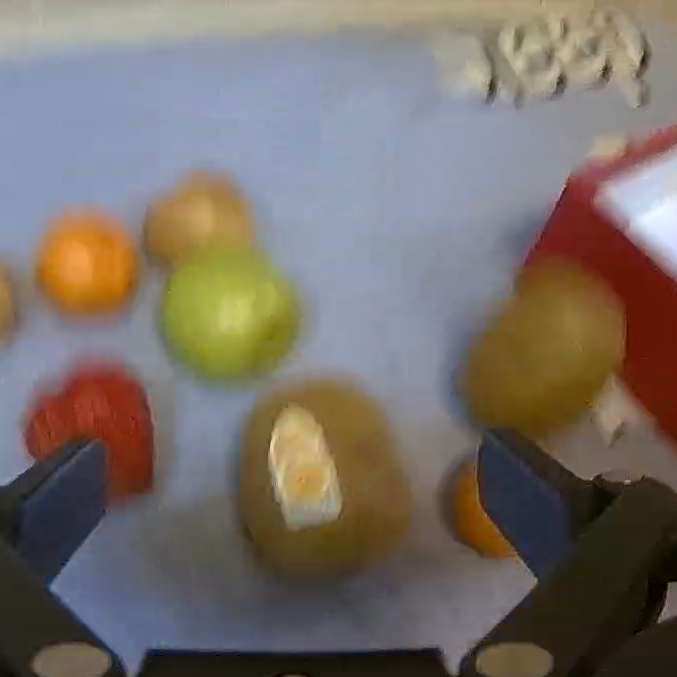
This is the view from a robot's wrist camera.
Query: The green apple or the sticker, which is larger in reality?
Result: the green apple
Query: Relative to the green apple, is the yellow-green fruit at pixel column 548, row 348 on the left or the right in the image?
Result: right
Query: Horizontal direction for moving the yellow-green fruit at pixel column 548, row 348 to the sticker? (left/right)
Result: left
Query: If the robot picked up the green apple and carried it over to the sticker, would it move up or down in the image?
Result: down
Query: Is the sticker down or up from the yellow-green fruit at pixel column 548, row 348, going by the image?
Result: down
